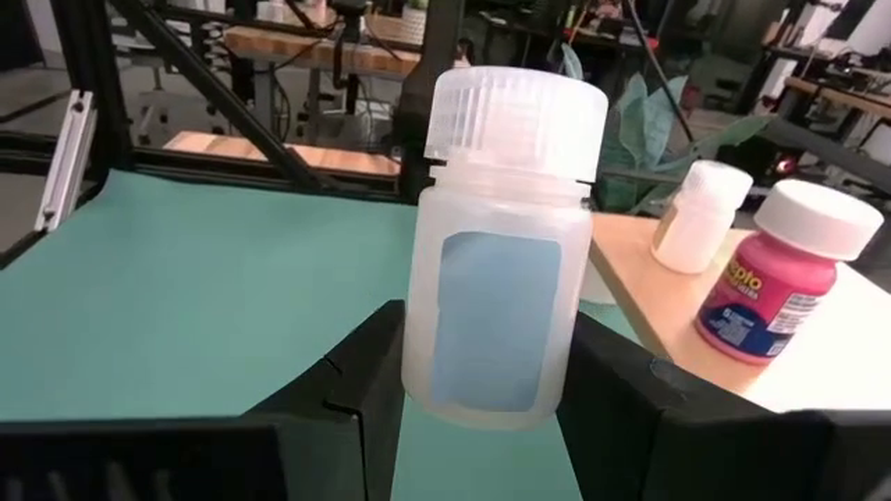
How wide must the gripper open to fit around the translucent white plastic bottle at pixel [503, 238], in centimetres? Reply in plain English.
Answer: 3.1 cm or so.
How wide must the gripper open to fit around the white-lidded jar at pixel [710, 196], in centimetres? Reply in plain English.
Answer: 3.4 cm or so.
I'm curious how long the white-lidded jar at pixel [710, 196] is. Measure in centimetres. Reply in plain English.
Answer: It comes to about 6.5 cm.
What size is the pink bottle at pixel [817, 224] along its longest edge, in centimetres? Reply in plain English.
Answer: It's 8.3 cm long.
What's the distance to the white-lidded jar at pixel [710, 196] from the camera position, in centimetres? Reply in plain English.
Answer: I'd estimate 24.8 cm.
